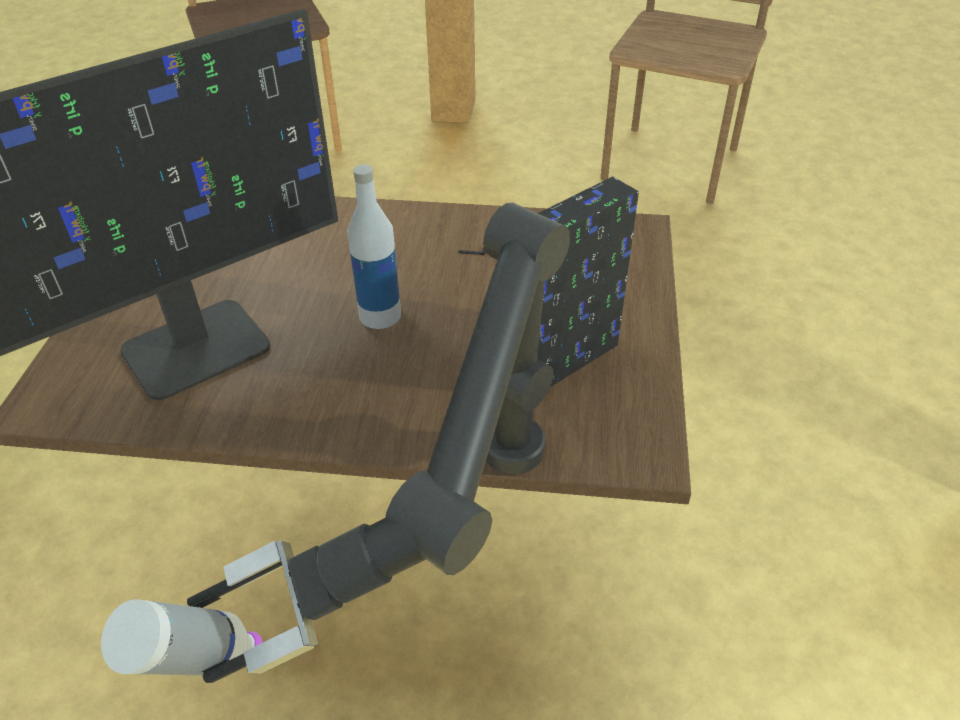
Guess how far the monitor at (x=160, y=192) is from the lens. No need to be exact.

Approx. 1.3 meters.

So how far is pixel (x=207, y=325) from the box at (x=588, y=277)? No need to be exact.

Approx. 0.7 meters.

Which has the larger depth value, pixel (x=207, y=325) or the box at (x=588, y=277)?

Pixel (x=207, y=325).

